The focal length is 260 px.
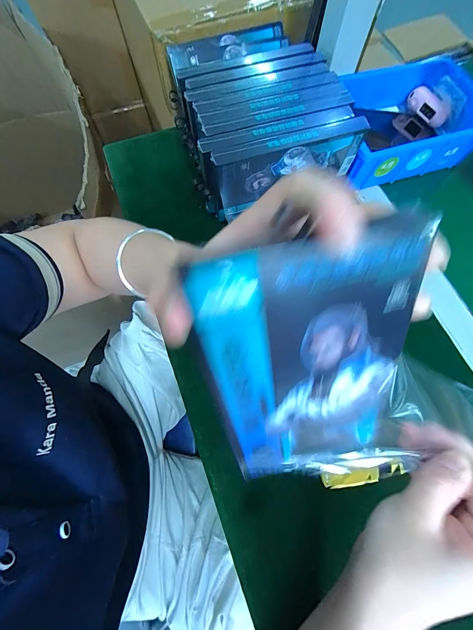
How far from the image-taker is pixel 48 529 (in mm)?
200

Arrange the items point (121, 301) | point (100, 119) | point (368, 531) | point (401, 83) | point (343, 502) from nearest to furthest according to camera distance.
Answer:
point (368, 531), point (343, 502), point (401, 83), point (121, 301), point (100, 119)

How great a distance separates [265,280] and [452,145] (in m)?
0.40

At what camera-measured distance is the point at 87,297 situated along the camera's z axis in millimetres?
289

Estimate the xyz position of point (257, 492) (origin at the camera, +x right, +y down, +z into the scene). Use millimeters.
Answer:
(19, 164, 241)

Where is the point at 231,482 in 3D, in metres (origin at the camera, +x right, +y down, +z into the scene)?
(-0.004, 0.157, 0.243)

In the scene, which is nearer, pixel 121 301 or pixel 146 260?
pixel 146 260

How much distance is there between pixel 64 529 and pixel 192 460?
332 mm

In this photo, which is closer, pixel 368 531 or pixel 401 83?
pixel 368 531

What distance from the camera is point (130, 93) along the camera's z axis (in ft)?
2.74

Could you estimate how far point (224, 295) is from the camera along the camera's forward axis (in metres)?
0.10

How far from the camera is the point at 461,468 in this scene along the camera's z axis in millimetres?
153

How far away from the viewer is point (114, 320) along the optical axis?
0.72 meters

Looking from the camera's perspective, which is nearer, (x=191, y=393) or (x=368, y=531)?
(x=368, y=531)

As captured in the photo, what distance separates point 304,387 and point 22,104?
1349 mm

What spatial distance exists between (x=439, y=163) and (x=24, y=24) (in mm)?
954

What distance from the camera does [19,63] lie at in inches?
29.78

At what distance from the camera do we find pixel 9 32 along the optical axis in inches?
26.48

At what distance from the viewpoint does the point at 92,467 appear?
27.3 cm

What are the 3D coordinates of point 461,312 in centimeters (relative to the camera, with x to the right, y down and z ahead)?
(26.3, -0.3, 30.5)

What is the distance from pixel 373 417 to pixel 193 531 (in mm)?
413

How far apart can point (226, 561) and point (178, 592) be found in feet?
0.28

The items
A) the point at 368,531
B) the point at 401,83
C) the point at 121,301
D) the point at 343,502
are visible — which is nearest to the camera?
the point at 368,531
